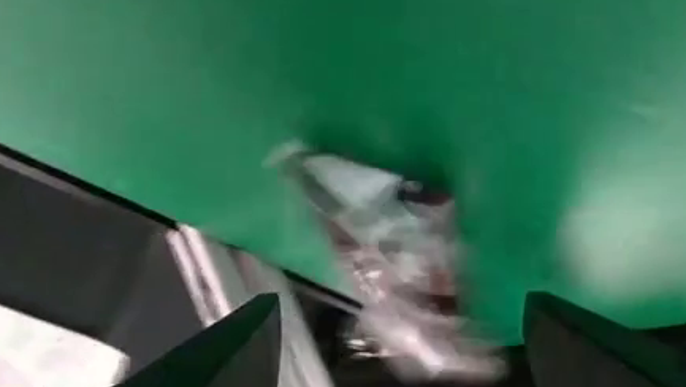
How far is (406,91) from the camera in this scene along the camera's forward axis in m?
0.073

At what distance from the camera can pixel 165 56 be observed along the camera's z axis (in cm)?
7.9

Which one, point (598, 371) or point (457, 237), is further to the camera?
point (457, 237)

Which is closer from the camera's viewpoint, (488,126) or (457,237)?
(488,126)

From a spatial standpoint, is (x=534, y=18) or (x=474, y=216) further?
(x=474, y=216)

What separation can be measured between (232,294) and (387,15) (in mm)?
89

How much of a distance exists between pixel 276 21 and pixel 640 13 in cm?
4.3

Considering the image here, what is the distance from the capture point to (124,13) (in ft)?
0.241

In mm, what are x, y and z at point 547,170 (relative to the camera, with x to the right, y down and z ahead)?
(32, -4, 80)

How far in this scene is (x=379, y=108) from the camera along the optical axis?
0.078 metres

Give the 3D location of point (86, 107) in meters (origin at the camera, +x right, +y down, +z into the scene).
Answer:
(-0.046, -0.015, 0.095)

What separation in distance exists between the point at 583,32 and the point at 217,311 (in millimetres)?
104

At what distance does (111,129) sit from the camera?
3.93 inches

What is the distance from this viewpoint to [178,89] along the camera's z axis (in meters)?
0.085

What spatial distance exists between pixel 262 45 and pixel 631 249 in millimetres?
76

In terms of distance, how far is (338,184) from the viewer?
9.2cm

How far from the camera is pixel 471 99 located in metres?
0.071

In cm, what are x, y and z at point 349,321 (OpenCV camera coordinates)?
(0.2, 3.8, 15.3)

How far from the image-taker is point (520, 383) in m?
0.146

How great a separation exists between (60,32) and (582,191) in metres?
0.085
